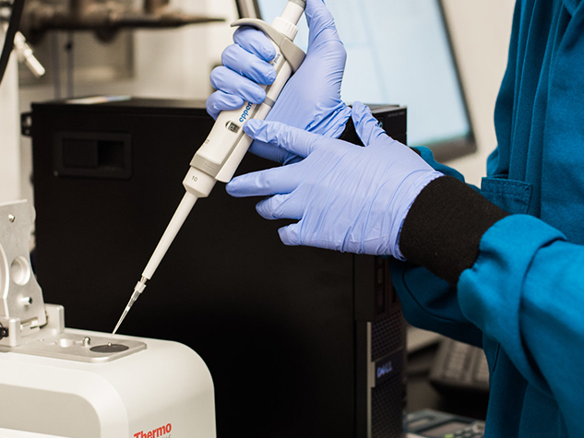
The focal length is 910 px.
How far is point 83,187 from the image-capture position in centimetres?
109

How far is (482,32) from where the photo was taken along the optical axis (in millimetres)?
2096

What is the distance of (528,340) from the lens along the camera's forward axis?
680mm

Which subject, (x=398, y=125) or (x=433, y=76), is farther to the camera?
(x=433, y=76)

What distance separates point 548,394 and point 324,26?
16.0 inches

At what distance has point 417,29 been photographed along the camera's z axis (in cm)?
179

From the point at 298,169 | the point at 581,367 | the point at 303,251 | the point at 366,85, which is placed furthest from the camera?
the point at 366,85

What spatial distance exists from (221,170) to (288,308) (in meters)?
0.23

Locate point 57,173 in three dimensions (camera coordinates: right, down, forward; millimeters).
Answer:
(-285, -55, 1106)

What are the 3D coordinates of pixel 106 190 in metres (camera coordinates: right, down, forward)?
(-0.22, -0.03, 1.08)

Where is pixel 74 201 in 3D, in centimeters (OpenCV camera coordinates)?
(-26, -2, 110)

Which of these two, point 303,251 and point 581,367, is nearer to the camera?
point 581,367

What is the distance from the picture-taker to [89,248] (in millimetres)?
1090

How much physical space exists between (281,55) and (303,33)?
59cm

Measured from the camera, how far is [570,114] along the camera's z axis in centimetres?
78

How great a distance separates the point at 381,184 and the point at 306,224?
77 mm

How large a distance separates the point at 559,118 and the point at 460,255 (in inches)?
6.7

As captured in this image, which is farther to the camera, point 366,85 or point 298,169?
point 366,85

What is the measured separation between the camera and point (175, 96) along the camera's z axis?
1.77 m

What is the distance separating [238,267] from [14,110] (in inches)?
16.8

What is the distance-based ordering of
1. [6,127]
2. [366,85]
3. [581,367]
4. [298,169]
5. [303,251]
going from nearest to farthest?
[581,367]
[298,169]
[303,251]
[6,127]
[366,85]

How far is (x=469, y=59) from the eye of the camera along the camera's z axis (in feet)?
6.86

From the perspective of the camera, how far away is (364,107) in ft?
2.95
